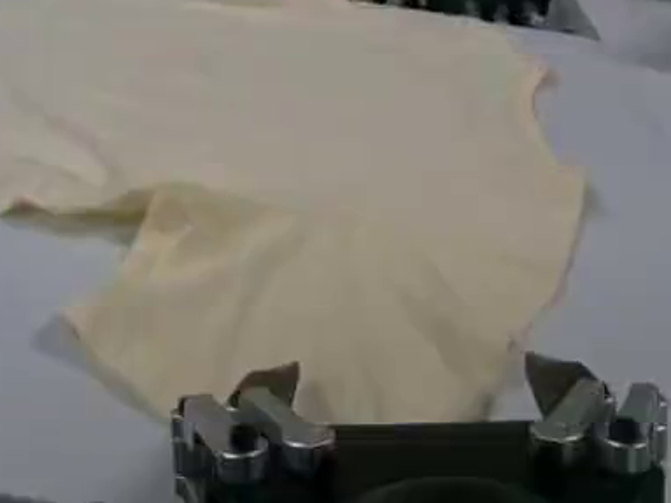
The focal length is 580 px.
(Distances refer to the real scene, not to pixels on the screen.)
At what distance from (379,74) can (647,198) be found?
24.5 cm

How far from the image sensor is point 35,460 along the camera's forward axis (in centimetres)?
20.8

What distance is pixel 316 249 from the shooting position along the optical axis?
0.30 meters

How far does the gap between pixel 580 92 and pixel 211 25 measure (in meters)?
0.35

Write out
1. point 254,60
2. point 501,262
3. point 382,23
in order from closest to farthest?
point 501,262 < point 254,60 < point 382,23

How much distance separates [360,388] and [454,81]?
0.35 m

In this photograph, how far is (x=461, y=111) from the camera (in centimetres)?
45.2

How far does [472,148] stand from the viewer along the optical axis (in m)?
0.40

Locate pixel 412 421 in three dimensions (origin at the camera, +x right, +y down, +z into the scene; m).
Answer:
(0.030, 0.066, 0.224)

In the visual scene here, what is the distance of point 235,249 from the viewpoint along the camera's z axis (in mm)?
300

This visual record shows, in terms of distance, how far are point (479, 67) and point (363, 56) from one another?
0.11 m

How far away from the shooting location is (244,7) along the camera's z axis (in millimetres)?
607

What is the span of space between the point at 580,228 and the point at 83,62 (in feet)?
1.29

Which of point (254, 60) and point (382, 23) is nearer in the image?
point (254, 60)

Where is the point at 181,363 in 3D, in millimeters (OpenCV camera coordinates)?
(-61, 45, 242)

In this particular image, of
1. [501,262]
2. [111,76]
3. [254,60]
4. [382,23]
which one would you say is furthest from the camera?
[382,23]

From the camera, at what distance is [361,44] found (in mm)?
553

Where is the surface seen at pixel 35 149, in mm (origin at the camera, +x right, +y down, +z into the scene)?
(-178, -61, 367)

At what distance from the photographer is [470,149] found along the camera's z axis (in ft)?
1.32

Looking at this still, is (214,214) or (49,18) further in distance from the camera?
(49,18)

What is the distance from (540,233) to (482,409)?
13.6 cm

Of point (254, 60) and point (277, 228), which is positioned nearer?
point (277, 228)

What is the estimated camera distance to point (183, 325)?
0.26 metres
